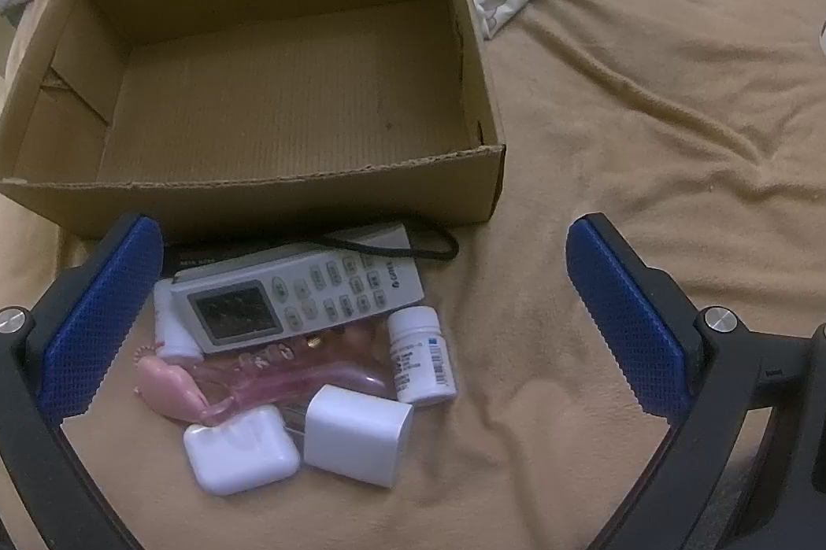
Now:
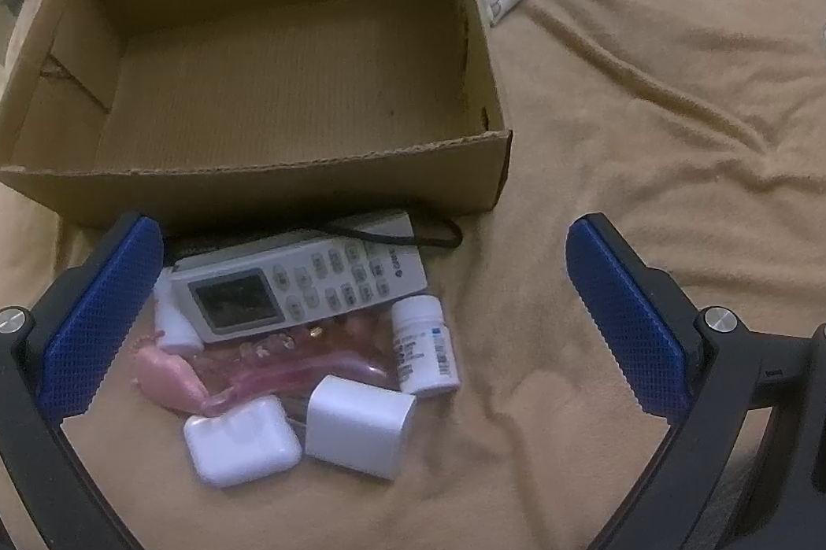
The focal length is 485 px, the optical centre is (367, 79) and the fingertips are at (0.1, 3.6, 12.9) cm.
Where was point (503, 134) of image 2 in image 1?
[497, 148]
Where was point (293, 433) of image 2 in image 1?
[292, 441]
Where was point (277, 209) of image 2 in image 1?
[276, 221]
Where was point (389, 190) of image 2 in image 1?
[386, 203]
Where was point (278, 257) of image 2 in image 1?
[276, 269]
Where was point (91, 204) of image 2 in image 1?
[93, 217]
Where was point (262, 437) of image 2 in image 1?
[262, 445]
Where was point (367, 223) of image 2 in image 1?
[364, 236]
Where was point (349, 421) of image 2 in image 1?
[347, 430]
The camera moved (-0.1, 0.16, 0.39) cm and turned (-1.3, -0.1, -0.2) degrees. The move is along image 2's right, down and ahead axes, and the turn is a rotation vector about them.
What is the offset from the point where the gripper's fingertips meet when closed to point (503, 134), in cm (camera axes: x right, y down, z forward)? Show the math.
In image 1: (497, 148)
Lens distortion: small
With the camera's turn undone = (497, 148) rotated by (1.3, 0.1, 0.2) degrees = (497, 137)
Parallax in x = 497 - 503 = -6 px, too small to triangulate
Depth by eye ≈ 17.3 cm
Right of the camera ≈ 5.0 cm
Down from the camera ≈ 2.0 cm
Offset = (right, down, depth) - fingertips = (5.0, 2.0, 17.3) - (0.1, 3.6, 12.9) = (4.9, -1.6, 4.4) cm
Between the fingers? no
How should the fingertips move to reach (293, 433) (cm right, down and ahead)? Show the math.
In image 1: (292, 441)
Lens distortion: too large to triangulate
Depth by eye ≈ 18.1 cm
Right of the camera ≈ -3.5 cm
Down from the camera ≈ 16.6 cm
Offset = (right, down, depth) - fingertips = (-3.5, 16.6, 18.1) - (0.1, 3.6, 12.9) = (-3.6, 13.0, 5.2) cm
Between the fingers? no
